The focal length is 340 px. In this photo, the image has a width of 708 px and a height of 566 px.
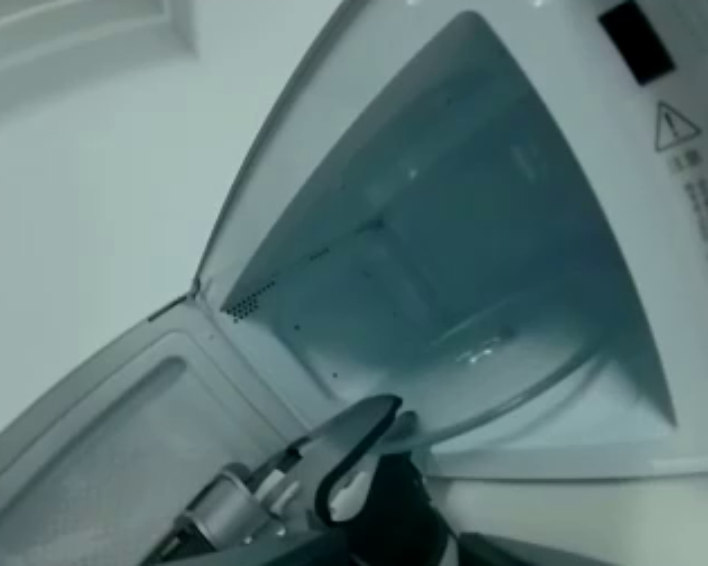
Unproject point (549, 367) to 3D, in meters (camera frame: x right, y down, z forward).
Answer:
(0.140, 0.056, 0.213)

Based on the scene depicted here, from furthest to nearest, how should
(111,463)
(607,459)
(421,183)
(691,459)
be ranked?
1. (421,183)
2. (111,463)
3. (607,459)
4. (691,459)

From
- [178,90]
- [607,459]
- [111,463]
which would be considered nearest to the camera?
[607,459]

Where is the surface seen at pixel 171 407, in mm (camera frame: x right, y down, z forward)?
(-151, 94, 252)

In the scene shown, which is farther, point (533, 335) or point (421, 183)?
point (421, 183)

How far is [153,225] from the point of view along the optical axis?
0.555 metres

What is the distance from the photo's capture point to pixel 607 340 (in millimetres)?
191

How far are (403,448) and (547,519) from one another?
9.9 centimetres

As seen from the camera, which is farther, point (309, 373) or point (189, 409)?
point (309, 373)

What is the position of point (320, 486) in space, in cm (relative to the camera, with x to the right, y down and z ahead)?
(-2.0, 10.3, 15.5)

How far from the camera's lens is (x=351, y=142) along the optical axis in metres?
0.145

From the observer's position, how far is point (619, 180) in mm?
84

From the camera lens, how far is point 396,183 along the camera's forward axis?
39.1cm

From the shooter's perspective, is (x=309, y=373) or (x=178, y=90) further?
(x=178, y=90)

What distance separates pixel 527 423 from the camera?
0.585 feet

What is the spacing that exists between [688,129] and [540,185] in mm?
280

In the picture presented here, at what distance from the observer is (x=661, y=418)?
10.6 centimetres

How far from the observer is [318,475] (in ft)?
0.525

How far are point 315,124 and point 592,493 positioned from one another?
23.6cm

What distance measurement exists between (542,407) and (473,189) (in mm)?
263

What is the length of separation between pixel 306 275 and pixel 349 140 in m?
0.233

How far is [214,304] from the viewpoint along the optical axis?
11.39 inches

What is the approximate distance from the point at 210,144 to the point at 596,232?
2.035 ft
